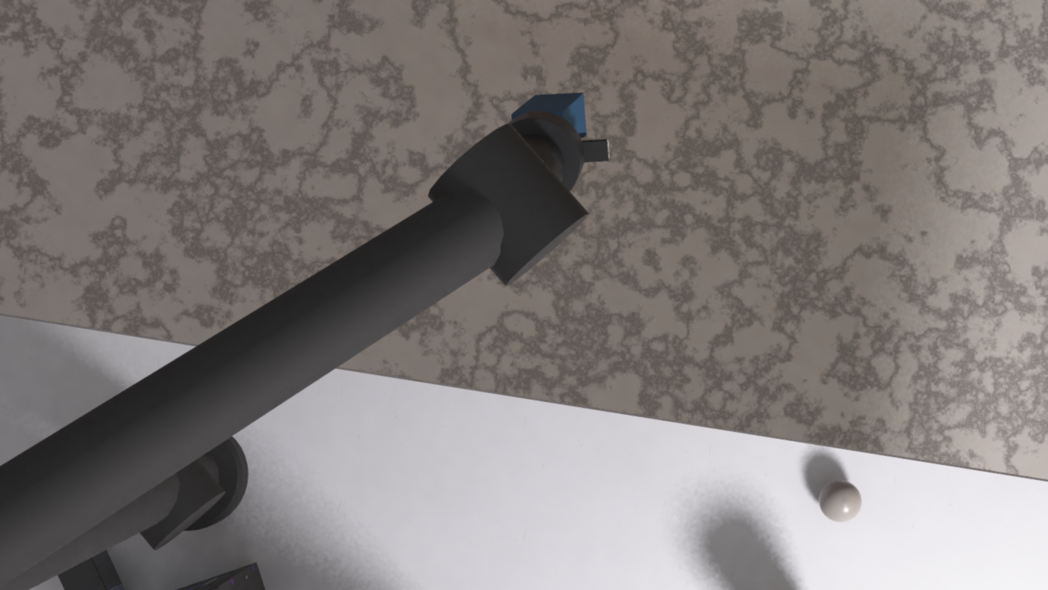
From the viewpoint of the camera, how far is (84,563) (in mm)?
1280

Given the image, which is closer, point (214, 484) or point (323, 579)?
point (214, 484)

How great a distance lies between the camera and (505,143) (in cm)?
94.6

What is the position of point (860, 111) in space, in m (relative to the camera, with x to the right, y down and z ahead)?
(0.514, -0.281, 2.118)

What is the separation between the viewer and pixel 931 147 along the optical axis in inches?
83.24

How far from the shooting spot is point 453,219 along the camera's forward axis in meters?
0.924

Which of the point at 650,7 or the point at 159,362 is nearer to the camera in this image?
the point at 159,362

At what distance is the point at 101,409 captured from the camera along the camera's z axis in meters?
0.821

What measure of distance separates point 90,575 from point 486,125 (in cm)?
104.3

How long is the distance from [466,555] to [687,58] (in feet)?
3.438

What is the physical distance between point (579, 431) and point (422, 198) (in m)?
0.847

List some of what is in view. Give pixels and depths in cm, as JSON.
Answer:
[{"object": "ball", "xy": [840, 501], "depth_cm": 129.3}]

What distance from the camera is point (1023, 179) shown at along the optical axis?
2.111 meters

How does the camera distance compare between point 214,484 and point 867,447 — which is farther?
point 867,447

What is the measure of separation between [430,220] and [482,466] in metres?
0.466

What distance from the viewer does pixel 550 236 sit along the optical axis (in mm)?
934

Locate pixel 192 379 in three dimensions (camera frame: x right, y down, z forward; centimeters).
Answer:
(-19.9, 5.1, 83.3)

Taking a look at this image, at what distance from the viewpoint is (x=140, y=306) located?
2.099 metres
